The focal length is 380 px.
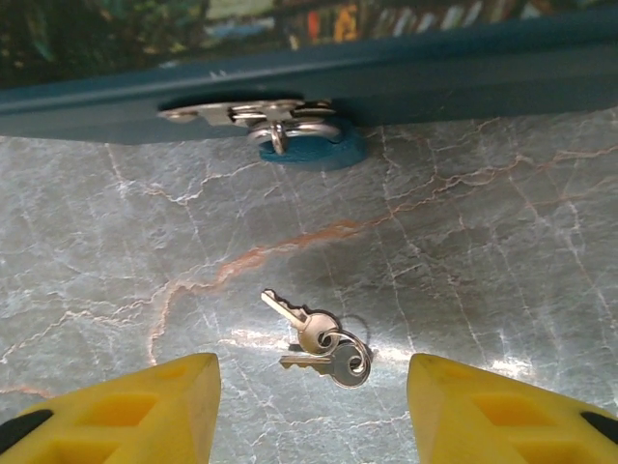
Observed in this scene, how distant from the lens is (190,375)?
0.078 m

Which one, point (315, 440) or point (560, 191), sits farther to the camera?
point (315, 440)

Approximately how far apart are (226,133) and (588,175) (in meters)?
0.105

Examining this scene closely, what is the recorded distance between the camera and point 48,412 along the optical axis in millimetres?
65

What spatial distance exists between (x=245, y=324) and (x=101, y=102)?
98mm

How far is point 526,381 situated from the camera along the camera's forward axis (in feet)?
0.368

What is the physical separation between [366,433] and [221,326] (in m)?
0.063

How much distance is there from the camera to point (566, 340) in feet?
0.352

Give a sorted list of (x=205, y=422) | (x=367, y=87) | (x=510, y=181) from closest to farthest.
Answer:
(x=367, y=87), (x=205, y=422), (x=510, y=181)

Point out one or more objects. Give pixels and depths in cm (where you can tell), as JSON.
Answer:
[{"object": "small ring", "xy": [363, 347]}, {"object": "key", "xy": [301, 327], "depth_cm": 12.9}, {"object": "tin", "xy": [435, 68], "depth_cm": 4.2}, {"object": "padlock", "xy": [314, 153], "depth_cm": 9.3}]

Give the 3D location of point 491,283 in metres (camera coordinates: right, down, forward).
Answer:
(0.053, 0.016, 0.111)

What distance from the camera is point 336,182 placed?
0.119 metres

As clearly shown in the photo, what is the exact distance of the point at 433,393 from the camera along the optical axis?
76 millimetres

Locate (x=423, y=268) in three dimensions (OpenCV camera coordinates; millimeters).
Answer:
(34, 12, 115)

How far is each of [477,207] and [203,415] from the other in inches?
3.53

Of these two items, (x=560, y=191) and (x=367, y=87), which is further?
(x=560, y=191)

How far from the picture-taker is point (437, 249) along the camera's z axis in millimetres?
113

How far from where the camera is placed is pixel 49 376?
0.165 m
